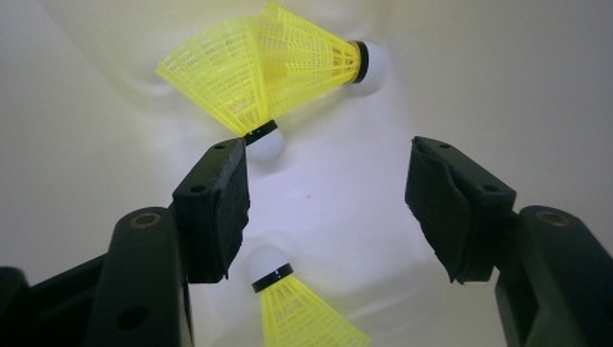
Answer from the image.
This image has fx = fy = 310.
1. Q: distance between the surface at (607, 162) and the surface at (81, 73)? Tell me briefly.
Around 38.3 cm.
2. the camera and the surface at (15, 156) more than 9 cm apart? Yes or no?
Yes.
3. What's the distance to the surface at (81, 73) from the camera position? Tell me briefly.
Somewhere near 20.8 cm.
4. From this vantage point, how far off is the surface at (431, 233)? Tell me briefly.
It's 9.3 cm away.
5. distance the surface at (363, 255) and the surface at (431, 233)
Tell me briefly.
roughly 12.7 cm
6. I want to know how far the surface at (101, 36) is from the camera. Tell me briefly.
20.8 cm, roughly.
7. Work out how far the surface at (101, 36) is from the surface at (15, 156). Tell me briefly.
roughly 9.8 cm
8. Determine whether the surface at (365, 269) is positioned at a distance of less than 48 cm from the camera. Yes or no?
Yes.
